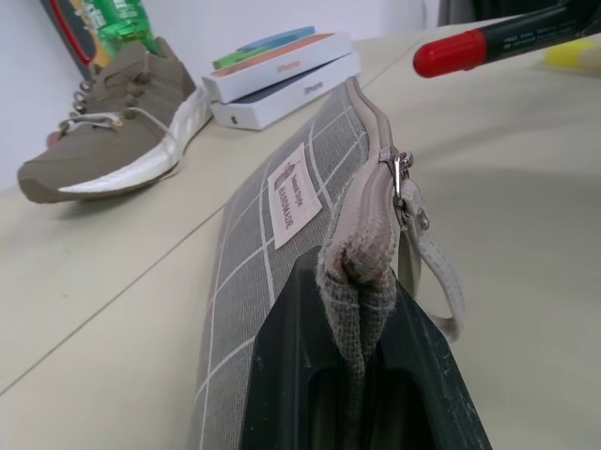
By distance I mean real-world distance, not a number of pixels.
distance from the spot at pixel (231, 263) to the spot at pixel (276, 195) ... 36 mm.
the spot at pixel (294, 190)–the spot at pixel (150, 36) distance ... 373 mm.
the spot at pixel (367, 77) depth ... 457 mm.
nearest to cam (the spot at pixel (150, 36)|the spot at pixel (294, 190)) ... The spot at pixel (294, 190).
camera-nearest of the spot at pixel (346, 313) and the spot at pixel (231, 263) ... The spot at pixel (346, 313).
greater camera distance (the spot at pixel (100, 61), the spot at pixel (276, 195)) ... The spot at pixel (100, 61).
